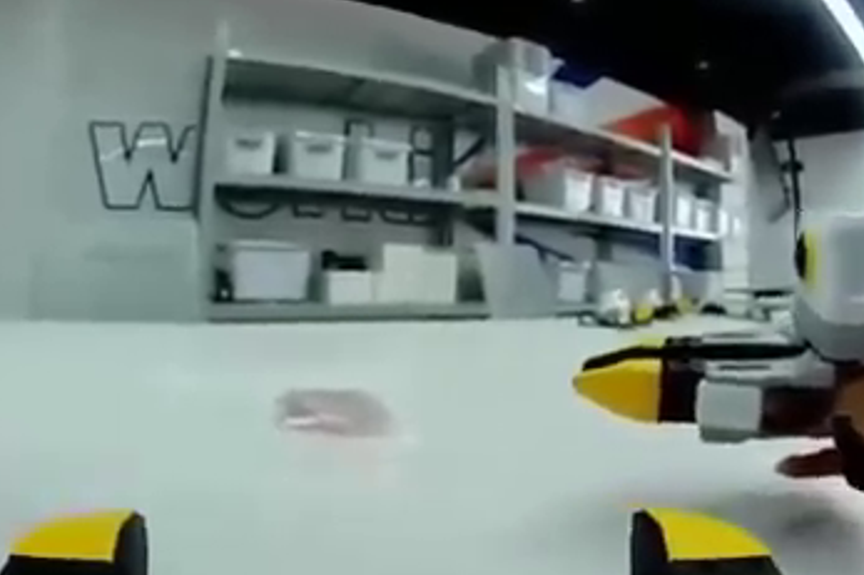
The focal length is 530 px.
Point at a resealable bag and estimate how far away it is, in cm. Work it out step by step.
Position in the image: (334, 411)
Endpoints: (275, 414), (392, 414)
Apparent size = 392 − 275 = 117 px
Real size ≈ 9.7 cm
Distance = focal length × real size ÷ apparent size = 530 × 9.7 ÷ 117 = 43.9 cm
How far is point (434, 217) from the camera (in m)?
3.392
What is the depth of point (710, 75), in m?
4.152
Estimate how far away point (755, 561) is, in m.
0.074
